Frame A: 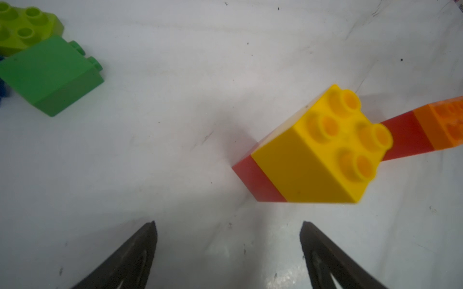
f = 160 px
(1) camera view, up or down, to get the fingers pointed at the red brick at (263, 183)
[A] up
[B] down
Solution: A
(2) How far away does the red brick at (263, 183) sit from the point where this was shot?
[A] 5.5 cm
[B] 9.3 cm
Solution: B
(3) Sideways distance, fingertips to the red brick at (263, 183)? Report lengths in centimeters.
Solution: 1.9 cm right
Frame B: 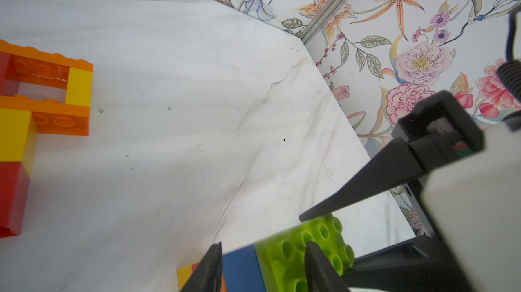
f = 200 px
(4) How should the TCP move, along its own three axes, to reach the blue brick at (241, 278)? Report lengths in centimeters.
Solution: 1.2 cm left, then 1.6 cm down, then 0.1 cm back
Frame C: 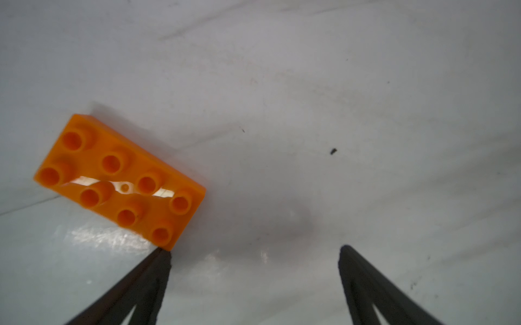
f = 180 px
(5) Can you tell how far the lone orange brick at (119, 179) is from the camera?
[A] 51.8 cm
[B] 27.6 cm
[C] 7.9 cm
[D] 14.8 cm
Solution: C
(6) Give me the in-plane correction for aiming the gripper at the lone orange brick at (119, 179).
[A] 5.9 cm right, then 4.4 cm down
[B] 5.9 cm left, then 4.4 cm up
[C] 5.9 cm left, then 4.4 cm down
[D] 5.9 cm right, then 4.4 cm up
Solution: B
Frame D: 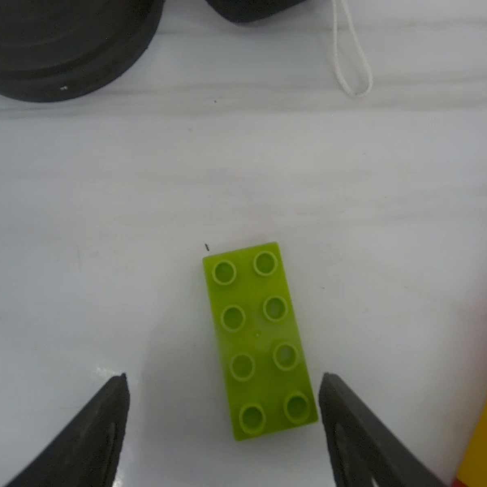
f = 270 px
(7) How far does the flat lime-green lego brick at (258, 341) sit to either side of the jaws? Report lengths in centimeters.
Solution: 1.2 cm right
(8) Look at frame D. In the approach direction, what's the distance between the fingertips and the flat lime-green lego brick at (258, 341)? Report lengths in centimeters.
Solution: 1.3 cm
